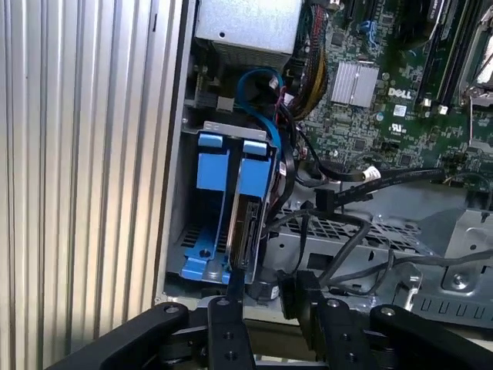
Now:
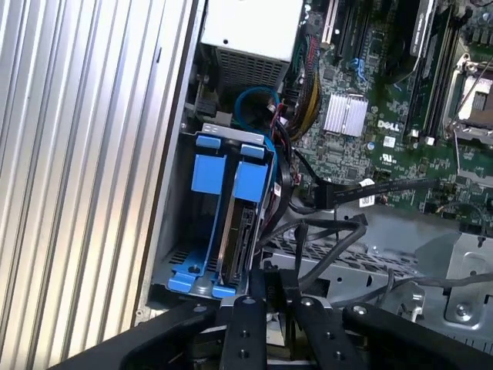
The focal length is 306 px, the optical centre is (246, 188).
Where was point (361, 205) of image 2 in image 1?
[368, 177]
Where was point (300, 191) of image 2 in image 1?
[306, 164]
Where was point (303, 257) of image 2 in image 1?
[308, 236]
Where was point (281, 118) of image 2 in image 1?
[285, 97]
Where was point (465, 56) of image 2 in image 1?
[492, 9]
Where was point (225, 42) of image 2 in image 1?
[221, 34]
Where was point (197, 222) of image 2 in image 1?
[206, 197]
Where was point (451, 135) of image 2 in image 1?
[467, 101]
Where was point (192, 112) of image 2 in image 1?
[193, 107]
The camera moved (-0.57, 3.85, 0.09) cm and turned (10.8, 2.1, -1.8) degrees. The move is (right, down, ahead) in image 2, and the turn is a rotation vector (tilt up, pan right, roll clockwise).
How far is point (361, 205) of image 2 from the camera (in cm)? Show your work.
Match in image 1: (368, 177)
Lens distortion: small
Without the rotation = (368, 177) rotated by (-10.8, -2.1, 1.8) degrees = (356, 238)
Disparity in y = 238 - 205 = 33 px
Pixels from centre = 238 - 188 = 50 px
Depth = (focal length * move down - pixels from centre * move ahead) / disparity = (306 * 3.85 - 50 * 0.09) / 33 = (1178.1 - 4.5) / 33 = 1173.6 / 33 = 35.6 cm
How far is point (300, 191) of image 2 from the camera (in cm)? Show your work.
Match in image 1: (306, 164)
Lens distortion: small
Without the rotation = (306, 164) rotated by (-10.8, -2.1, 1.8) degrees = (294, 224)
Disparity in y = 224 - 191 = 33 px
Pixels from centre = 224 - 188 = 36 px
Depth = (focal length * move down - pixels from centre * move ahead) / disparity = (306 * 3.85 - 36 * 0.09) / 33 = (1178.1 - 3.24) / 33 = 1174.86 / 33 = 35.6 cm
